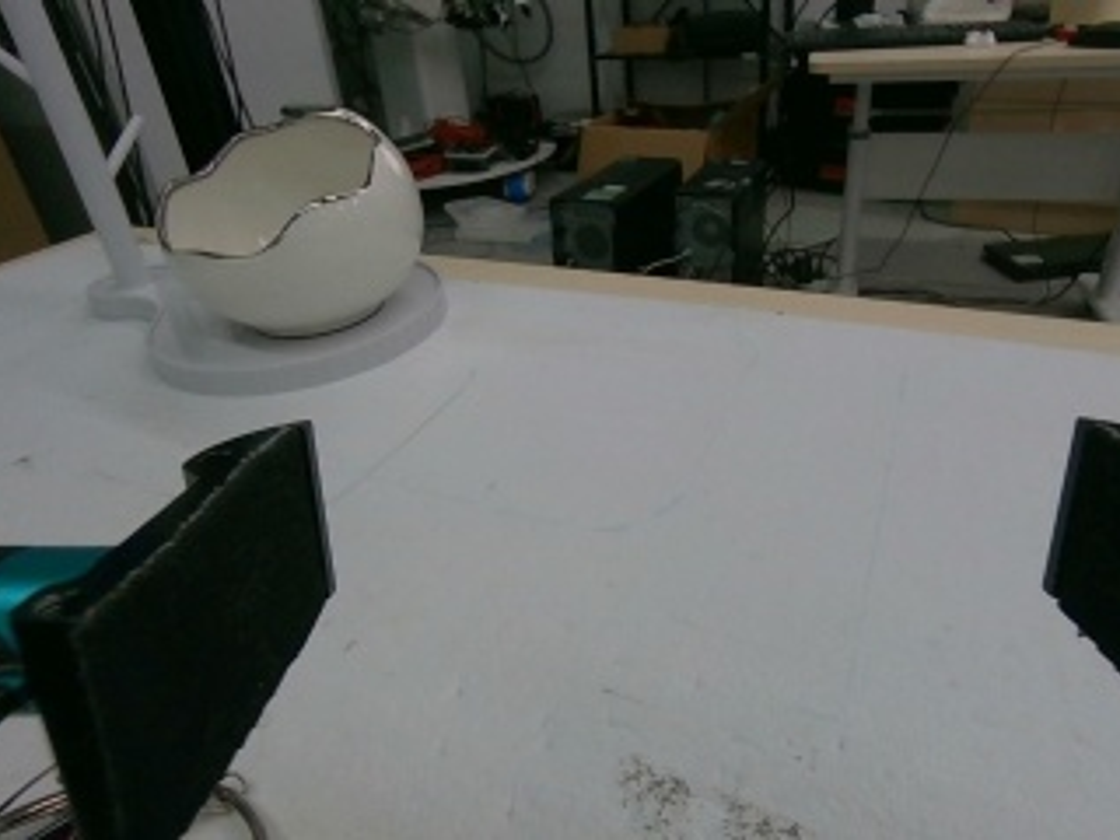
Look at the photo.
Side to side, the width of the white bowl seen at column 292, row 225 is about 12.2 centimeters.
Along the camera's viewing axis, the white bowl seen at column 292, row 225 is 35.6 centimeters out.
